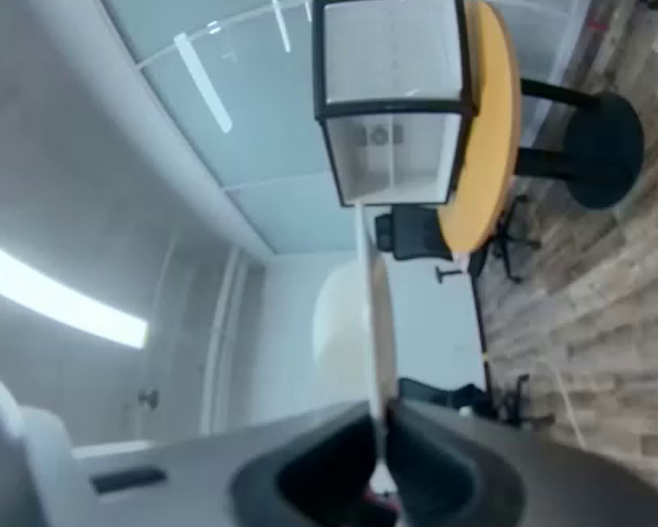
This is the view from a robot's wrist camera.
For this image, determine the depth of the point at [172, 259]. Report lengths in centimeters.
Somewhere near 262 centimeters.
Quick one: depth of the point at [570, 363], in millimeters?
It's 812 millimeters away.
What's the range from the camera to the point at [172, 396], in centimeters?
Somewhere near 219 centimeters.
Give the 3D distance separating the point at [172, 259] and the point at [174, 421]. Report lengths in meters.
Straight line: 1.73 meters.
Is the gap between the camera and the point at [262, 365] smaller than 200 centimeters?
Nope.
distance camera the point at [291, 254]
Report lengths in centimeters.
292 centimeters, roughly.
